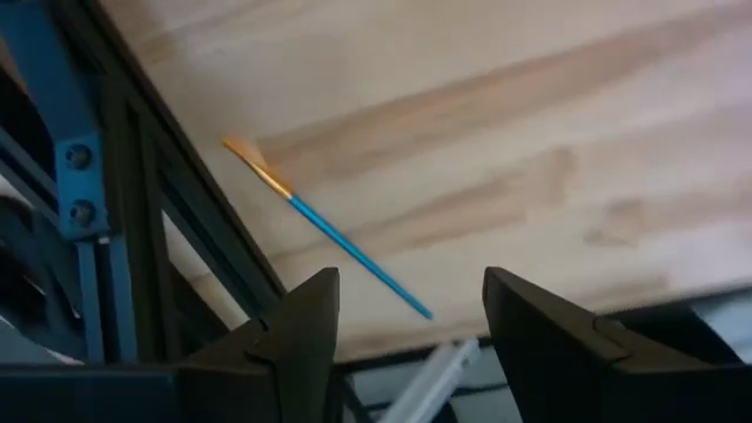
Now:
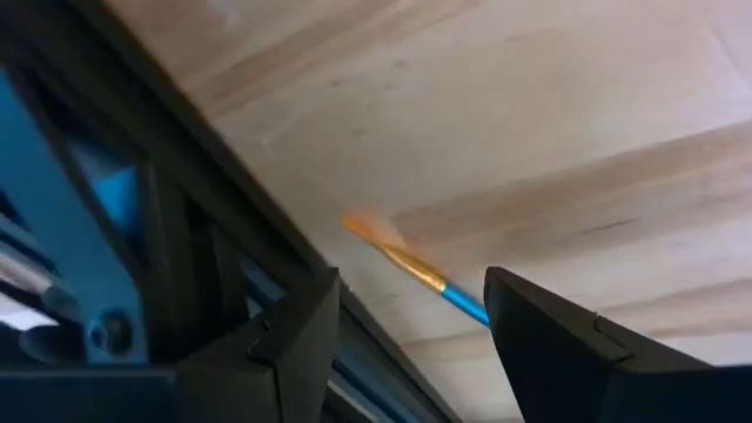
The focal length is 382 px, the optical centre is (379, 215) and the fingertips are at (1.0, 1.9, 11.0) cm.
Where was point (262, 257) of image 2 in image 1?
[173, 161]
